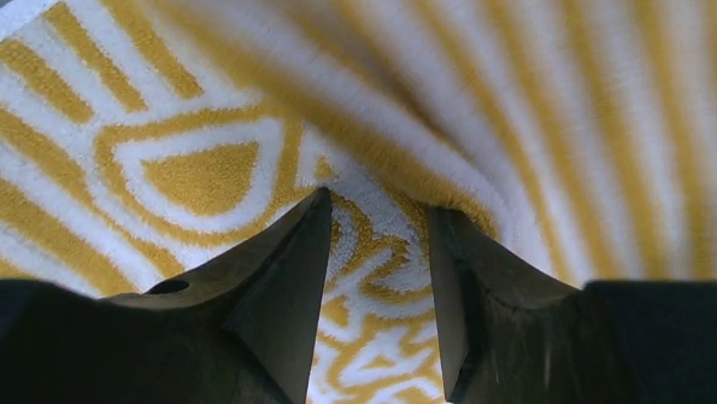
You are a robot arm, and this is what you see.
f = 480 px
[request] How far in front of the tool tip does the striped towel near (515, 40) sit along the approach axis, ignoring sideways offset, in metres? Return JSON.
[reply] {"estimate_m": 0.017}
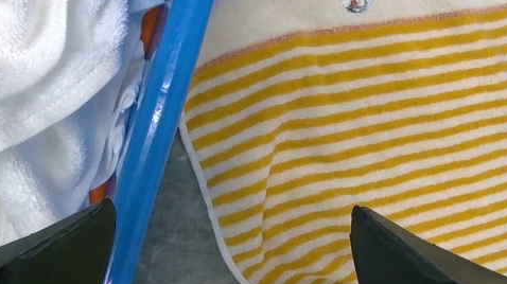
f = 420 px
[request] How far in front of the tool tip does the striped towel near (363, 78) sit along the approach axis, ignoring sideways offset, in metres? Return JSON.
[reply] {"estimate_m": 0.198}
